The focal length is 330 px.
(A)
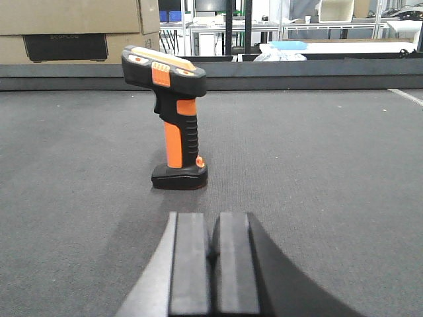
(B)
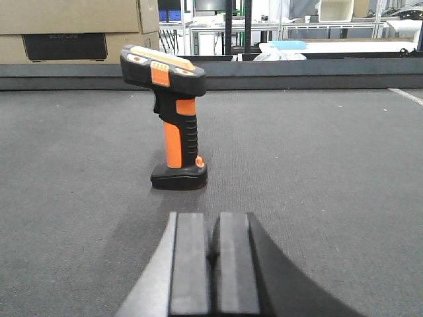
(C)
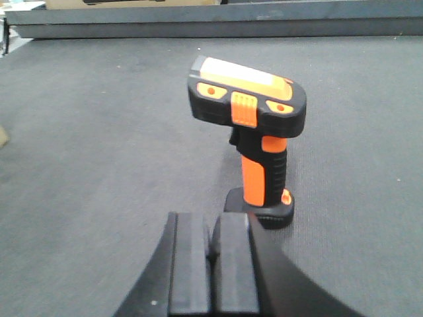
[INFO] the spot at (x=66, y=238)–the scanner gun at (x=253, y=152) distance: 9 inches
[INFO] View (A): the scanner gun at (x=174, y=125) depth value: 16 inches
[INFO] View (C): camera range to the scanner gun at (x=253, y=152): 12 inches
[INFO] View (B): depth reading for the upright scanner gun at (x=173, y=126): 16 inches
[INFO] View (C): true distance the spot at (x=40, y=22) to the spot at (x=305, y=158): 34 inches
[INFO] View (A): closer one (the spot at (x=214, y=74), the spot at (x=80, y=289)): the spot at (x=80, y=289)
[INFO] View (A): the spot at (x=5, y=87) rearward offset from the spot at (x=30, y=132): 15 inches
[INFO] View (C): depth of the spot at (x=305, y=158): 17 inches
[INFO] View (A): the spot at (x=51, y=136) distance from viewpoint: 26 inches
